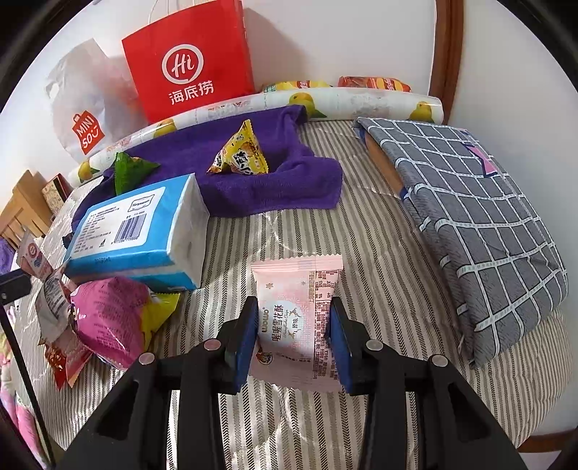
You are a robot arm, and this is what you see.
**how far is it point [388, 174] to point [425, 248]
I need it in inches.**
~4.1 inches

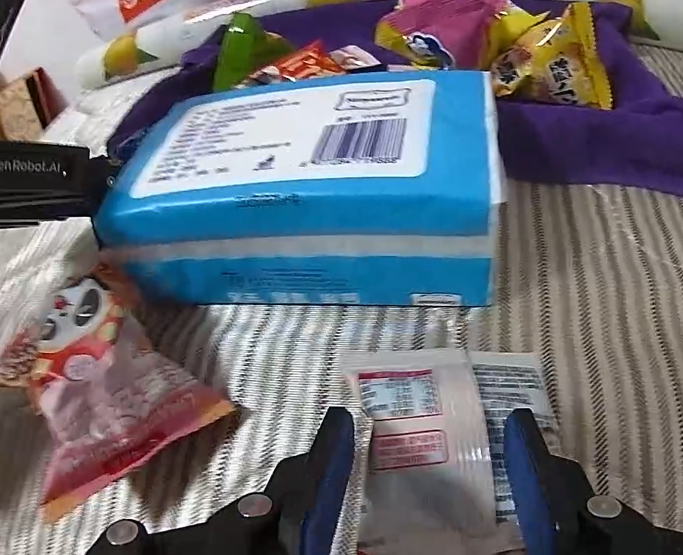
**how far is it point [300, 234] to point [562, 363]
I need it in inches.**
~4.0 inches

